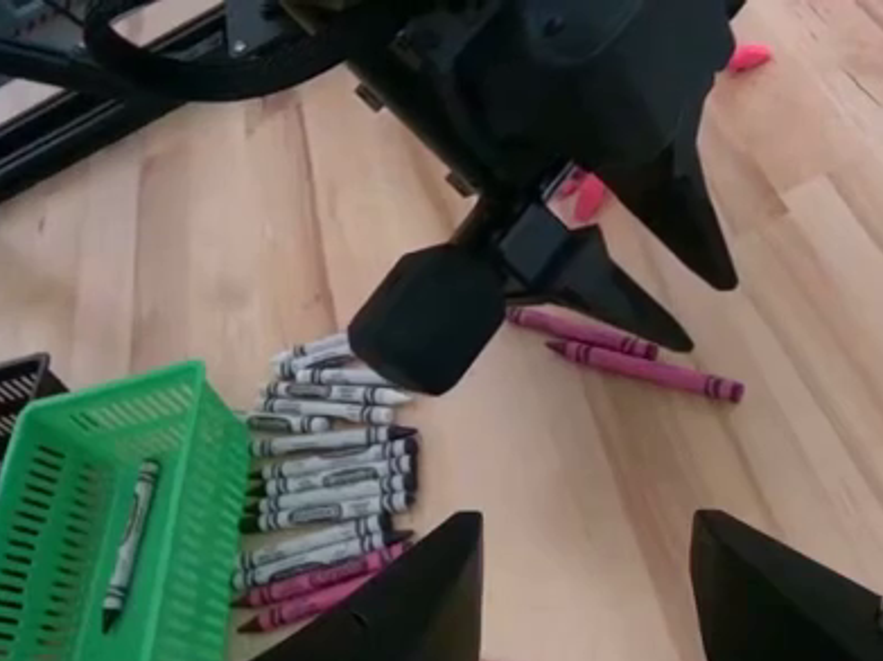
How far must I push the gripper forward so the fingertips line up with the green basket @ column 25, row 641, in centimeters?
18.2 centimeters forward.
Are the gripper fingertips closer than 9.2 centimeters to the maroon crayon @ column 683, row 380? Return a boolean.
False
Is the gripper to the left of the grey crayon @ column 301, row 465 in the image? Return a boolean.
False
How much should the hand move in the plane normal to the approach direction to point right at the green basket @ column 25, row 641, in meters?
To line the gripper up with the green basket @ column 25, row 641 in its own frame, it should move 0.242 meters left and 0.163 meters down.
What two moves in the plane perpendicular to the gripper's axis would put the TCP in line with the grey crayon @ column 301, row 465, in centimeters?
The alignment correction needed for the grey crayon @ column 301, row 465 in gripper coordinates is 11.9 centimeters left and 9.4 centimeters down.
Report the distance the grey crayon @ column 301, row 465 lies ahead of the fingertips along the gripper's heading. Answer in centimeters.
22.7 centimeters along the approach axis.
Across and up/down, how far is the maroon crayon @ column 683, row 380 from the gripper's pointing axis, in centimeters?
It's 5.6 centimeters right and 4.1 centimeters down in the gripper's frame.
